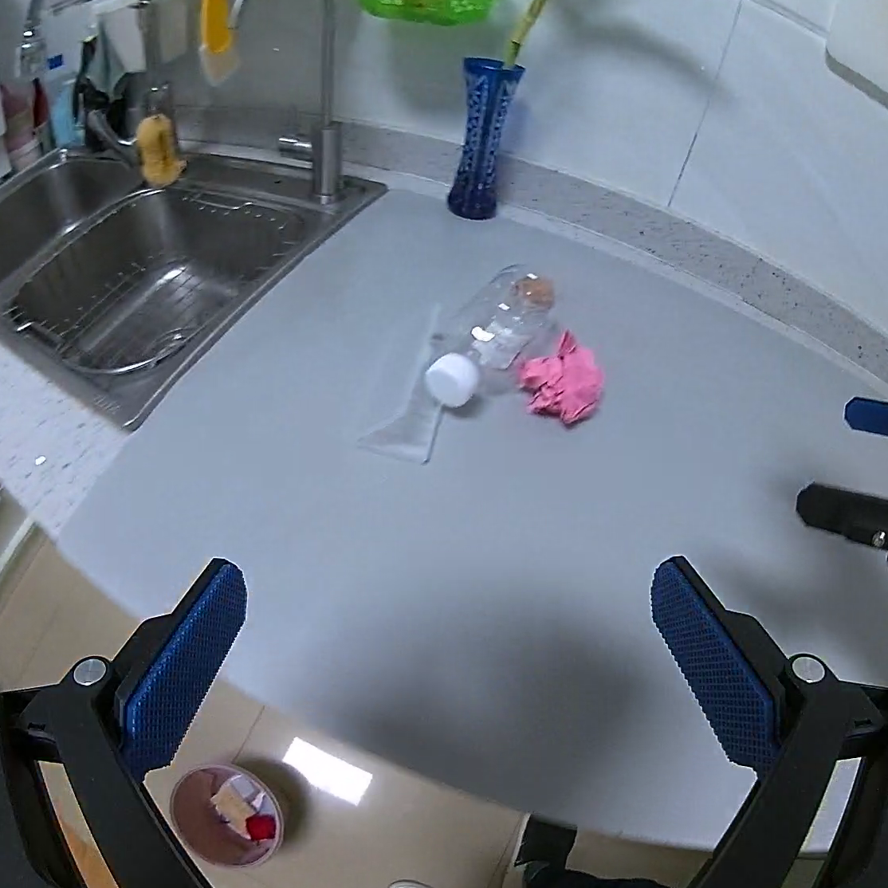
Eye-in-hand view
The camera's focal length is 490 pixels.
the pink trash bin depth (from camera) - 67.3 cm
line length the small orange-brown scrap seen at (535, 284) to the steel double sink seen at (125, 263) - 53.9 cm
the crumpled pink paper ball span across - 5.8 cm
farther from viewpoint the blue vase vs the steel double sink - the steel double sink
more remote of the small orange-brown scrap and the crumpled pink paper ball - the small orange-brown scrap
